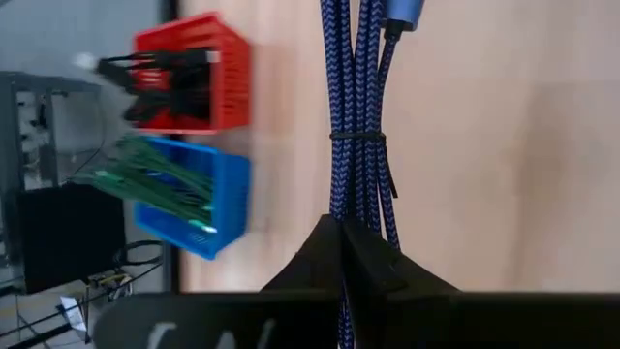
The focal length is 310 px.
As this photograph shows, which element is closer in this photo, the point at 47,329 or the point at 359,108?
the point at 359,108

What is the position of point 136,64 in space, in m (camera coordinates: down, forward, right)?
(-0.117, 0.323, -0.183)

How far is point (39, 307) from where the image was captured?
277.2cm

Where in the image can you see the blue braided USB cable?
(356, 107)

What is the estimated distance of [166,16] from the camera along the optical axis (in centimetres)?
38.0

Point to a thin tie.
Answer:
(359,135)

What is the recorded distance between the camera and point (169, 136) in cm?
35.5

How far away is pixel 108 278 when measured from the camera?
2.246 meters

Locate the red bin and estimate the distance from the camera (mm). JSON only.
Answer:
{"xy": [194, 78], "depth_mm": 332}

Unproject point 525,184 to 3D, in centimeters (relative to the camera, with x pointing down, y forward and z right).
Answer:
(0.5, 20.5, 14.1)

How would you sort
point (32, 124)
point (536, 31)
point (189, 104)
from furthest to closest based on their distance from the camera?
point (32, 124), point (189, 104), point (536, 31)

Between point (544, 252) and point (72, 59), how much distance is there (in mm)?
3231

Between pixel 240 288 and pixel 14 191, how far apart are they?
2273mm

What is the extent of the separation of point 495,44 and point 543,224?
0.403 ft

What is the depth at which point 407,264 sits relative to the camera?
0.229ft

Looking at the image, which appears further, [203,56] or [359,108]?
[203,56]

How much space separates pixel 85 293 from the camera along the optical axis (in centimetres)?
235.8

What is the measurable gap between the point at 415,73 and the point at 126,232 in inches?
99.66

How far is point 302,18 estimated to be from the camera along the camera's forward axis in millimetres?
289

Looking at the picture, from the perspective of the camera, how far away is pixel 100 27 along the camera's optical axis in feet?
7.189

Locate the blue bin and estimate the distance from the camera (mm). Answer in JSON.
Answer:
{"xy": [208, 198], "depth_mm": 330}
